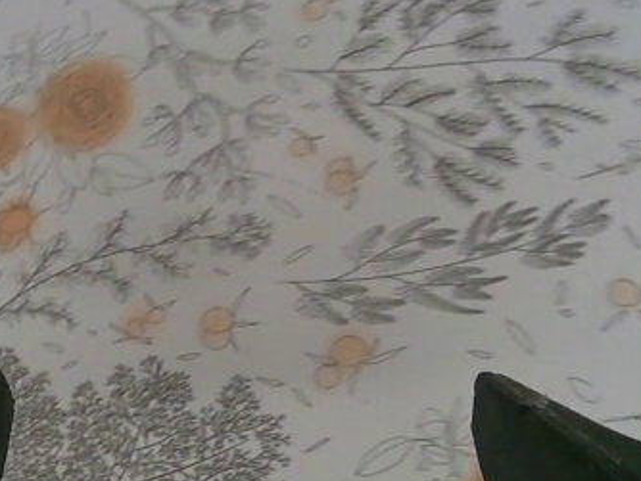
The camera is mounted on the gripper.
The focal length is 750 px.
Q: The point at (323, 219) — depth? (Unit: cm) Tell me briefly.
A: Roughly 27.1 centimetres.
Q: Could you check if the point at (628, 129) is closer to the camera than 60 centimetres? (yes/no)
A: yes
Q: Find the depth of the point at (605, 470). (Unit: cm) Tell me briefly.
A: 9.5 centimetres, roughly.
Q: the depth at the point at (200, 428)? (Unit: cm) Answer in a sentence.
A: I'd estimate 25.7 centimetres.
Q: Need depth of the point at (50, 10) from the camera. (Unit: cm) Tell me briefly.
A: About 30.7 centimetres from the camera.
